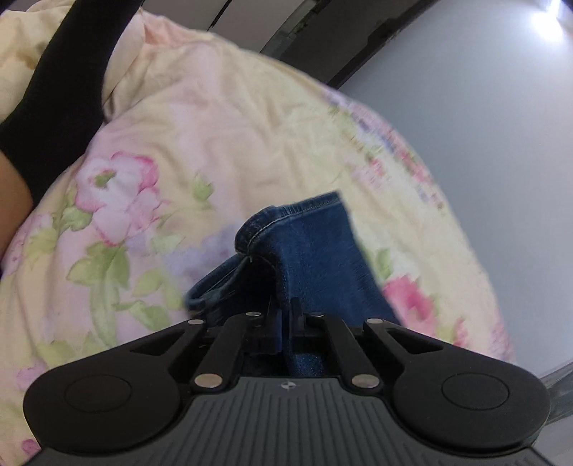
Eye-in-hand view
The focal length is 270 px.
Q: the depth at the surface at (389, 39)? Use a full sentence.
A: The surface at (389, 39) sits 169 cm from the camera.
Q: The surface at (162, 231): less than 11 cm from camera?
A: no
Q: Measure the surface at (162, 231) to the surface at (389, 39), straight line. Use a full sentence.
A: The 3D distance between the surface at (162, 231) and the surface at (389, 39) comes to 247 cm.
